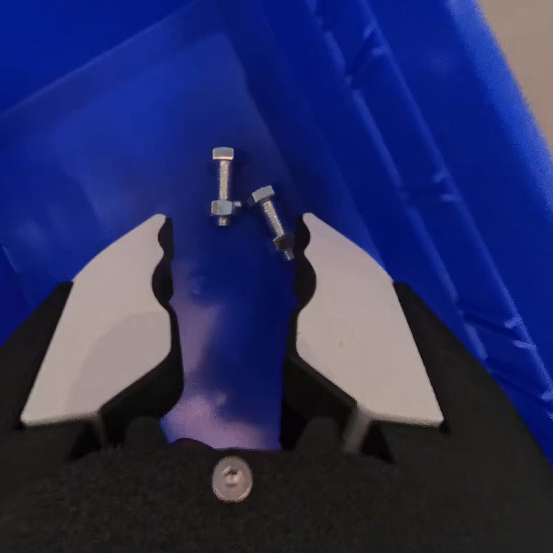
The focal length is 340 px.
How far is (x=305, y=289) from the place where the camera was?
10.0 cm

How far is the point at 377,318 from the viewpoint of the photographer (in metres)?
0.086

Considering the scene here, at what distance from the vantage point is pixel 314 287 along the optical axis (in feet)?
0.304

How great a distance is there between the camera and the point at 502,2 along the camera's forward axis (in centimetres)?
16.3

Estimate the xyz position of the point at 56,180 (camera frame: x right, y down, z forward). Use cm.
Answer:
(-12.1, -5.3, 16.8)

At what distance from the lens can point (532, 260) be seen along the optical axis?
9.0 cm

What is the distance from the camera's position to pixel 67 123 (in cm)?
16.3

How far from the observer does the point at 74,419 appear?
0.196 ft

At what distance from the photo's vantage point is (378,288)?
3.72 inches

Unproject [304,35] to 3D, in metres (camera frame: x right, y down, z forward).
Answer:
(0.011, -0.098, 0.130)

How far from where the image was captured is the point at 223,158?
15.3 cm

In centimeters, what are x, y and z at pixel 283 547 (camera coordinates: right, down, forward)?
(0.0, 3.3, 4.7)
